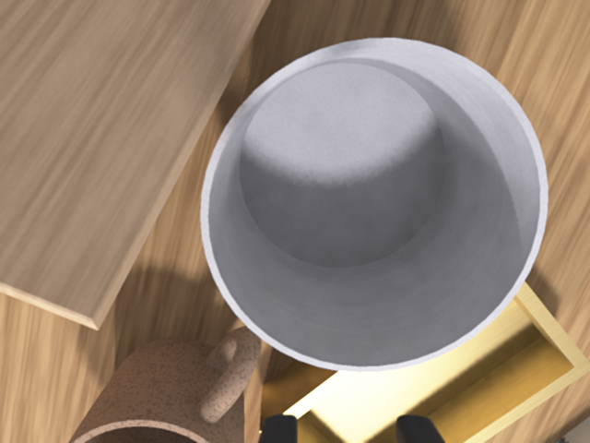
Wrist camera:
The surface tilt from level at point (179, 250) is 0 degrees.
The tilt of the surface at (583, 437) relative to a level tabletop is 90 degrees.
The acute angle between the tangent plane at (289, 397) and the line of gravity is 0 degrees.
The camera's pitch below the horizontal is 73 degrees.
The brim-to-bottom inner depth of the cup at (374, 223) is 73 millimeters.
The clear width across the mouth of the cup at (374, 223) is 93 millimeters.
